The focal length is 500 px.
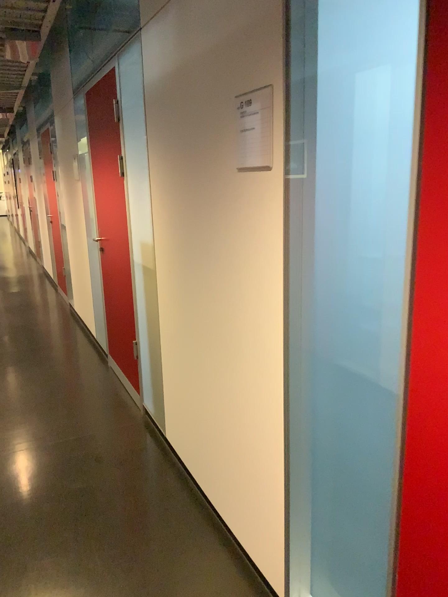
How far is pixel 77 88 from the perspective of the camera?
4070 millimetres

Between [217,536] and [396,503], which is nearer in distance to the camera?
[396,503]

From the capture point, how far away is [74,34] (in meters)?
4.01

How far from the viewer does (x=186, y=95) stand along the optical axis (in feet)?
6.25

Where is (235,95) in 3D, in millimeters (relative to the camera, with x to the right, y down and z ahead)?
(39, -610, 1542)

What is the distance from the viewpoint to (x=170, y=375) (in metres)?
2.56

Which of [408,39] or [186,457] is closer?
[408,39]

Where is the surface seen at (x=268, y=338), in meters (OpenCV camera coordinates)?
(0.14, 0.14, 1.53)

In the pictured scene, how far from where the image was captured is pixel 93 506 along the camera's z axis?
229cm

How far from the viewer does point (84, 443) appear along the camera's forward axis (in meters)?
2.84

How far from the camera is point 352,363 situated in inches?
52.7

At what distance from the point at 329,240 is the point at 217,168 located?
1.82ft

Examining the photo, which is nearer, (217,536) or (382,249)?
(382,249)

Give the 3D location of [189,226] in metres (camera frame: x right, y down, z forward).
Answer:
(-0.14, -0.27, 2.05)

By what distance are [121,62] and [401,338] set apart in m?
2.36

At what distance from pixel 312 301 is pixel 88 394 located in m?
2.50

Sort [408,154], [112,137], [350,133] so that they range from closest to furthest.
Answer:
1. [408,154]
2. [350,133]
3. [112,137]

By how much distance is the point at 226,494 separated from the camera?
6.59ft

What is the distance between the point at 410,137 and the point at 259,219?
2.06ft

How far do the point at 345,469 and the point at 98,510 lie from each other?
4.40 feet

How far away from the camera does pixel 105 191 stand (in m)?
3.68

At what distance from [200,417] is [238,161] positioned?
1.16 m

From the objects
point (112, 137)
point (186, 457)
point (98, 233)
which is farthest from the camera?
point (98, 233)
